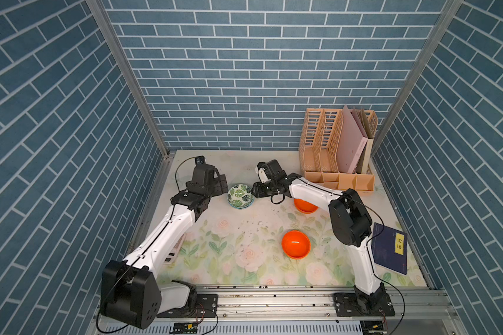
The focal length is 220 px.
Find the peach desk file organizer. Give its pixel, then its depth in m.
(373, 118), 1.045 m
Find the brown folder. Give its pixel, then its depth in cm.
(363, 167), 99.1 cm
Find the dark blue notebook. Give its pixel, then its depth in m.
(392, 246), 0.892 m
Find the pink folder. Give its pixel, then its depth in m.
(353, 142), 0.909 m
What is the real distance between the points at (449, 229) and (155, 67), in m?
1.284
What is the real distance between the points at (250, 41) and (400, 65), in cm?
63.0
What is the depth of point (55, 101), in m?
0.591
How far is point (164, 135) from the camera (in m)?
1.183
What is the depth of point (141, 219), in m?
1.017
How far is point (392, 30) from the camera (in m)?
0.803
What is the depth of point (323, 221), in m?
0.971
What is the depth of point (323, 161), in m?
1.180
